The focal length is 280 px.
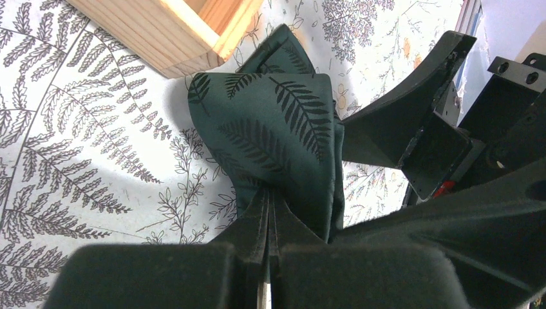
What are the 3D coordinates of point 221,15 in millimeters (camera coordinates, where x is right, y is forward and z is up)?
(-20, 103, 53)

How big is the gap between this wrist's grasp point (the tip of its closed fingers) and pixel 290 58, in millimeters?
86

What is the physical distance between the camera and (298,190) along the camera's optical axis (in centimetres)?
12.2

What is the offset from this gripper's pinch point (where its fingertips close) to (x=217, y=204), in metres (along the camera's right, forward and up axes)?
(-0.030, 0.007, -0.008)

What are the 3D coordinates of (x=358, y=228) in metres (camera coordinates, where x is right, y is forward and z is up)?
(0.036, 0.119, -0.031)

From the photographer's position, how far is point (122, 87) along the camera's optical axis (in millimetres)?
118

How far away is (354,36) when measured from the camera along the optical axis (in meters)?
0.234

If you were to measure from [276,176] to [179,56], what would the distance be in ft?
0.207

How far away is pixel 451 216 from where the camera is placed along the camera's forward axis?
0.349ft

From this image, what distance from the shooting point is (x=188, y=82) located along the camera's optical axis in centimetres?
13.9

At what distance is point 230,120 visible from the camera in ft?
0.402

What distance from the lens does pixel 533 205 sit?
93 mm

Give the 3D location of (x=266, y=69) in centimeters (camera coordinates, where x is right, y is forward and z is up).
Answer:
(-0.5, 16.5, 5.2)

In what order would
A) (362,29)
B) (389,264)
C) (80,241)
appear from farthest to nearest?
(362,29)
(80,241)
(389,264)

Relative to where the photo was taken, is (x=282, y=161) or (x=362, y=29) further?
(x=362, y=29)

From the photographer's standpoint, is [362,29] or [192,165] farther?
[362,29]

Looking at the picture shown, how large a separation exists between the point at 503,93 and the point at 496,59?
20 mm

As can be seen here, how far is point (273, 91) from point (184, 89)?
48mm

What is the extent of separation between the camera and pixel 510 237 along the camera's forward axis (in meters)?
0.111

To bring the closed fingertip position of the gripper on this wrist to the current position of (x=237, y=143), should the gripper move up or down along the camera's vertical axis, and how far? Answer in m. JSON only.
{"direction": "up", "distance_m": 0.025}

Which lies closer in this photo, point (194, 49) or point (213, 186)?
point (194, 49)

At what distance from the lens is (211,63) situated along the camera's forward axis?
100mm

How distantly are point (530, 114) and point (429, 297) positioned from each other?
146 mm

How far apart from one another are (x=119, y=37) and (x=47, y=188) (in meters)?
0.066

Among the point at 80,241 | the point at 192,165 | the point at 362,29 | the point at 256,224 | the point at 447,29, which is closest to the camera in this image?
the point at 256,224

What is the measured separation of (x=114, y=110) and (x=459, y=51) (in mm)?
195

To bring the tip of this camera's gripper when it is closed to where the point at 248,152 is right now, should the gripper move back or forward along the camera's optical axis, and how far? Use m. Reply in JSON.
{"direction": "back", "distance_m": 0.024}
